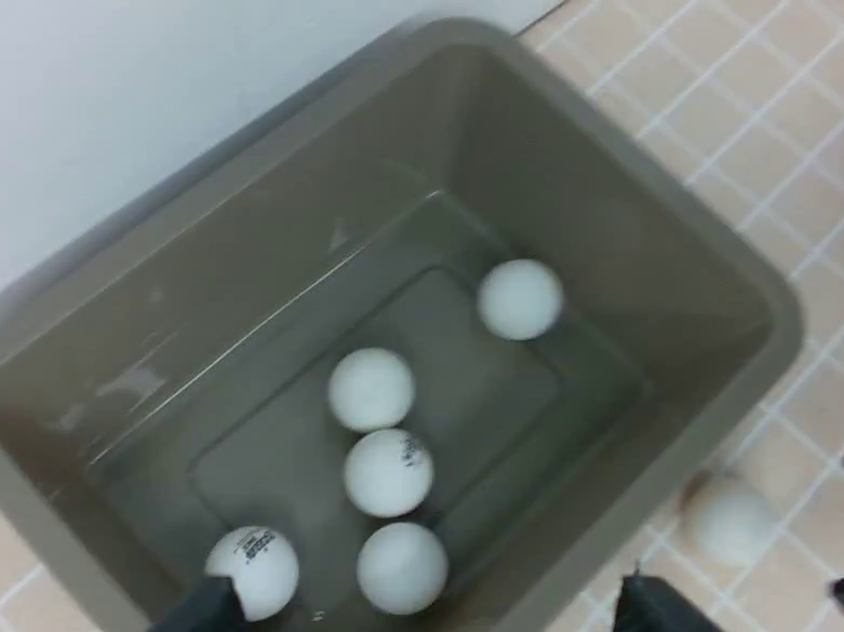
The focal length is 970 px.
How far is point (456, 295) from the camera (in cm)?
50.3
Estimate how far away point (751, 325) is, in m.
0.43
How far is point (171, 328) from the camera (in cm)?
43.0
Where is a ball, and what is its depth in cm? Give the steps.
Position in the image: (403, 563)
Endpoints: (370, 600), (435, 536)
Size in the image = sqrt((435 - 370)^2 + (600 - 536)^2) = 91 px
True size: about 3.8 cm
Distance from the camera = focal length * true size / size in the image = 970 * 3.8 / 91 = 40.5 cm
